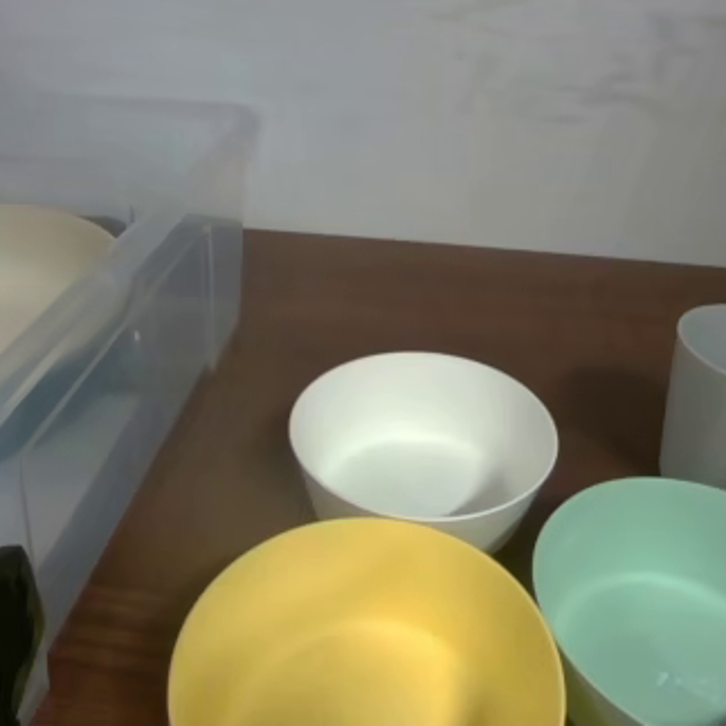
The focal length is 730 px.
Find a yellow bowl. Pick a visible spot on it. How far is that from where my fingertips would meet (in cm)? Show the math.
Where the fingertips would meet: at (387, 586), depth ≈ 9.5 cm
Yellow bowl: at (363, 625), depth ≈ 27.9 cm
Forward = object depth − fingertip depth = 27.9 − 9.5 = 18.4 cm
Right of the fingertips ≈ -1.0 cm
Down from the fingertips ≈ 8.3 cm
Straight-line distance = √(forward² + right² + down²) = √(18.4² + (-1.0)² + 8.3²) = 20.2 cm
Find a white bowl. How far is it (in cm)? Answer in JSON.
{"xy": [423, 432], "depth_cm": 38.0}
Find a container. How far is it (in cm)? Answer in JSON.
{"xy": [19, 475], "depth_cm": 21.6}
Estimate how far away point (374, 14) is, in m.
0.540
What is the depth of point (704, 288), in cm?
57.2
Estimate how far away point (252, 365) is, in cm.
44.8
